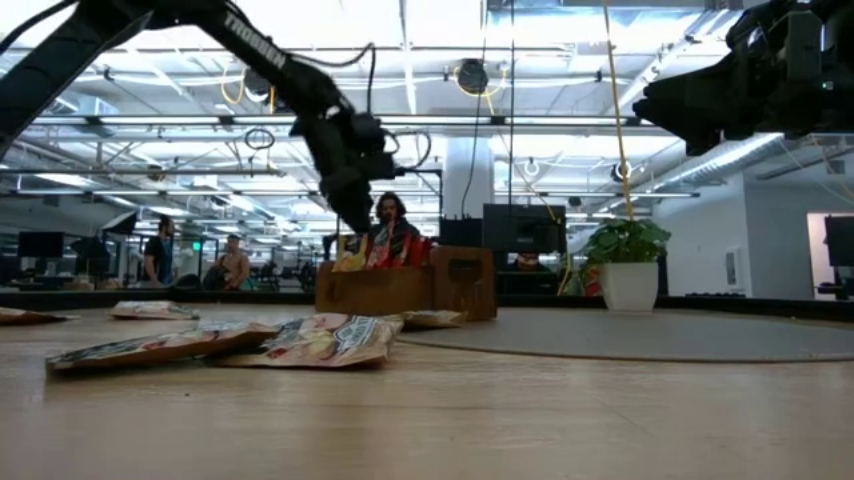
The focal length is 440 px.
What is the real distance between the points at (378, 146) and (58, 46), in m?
0.416
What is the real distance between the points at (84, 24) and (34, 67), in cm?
7.0
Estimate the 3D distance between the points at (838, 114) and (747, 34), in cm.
10.2
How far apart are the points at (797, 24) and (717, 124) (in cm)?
14.8
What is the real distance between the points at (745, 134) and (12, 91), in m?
0.686
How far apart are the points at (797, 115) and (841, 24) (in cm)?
9.2
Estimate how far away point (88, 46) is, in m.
0.458
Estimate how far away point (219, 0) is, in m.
0.558
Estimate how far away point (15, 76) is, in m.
0.416
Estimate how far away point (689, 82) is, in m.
0.373
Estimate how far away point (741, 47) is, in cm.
34.7
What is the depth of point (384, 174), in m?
0.668
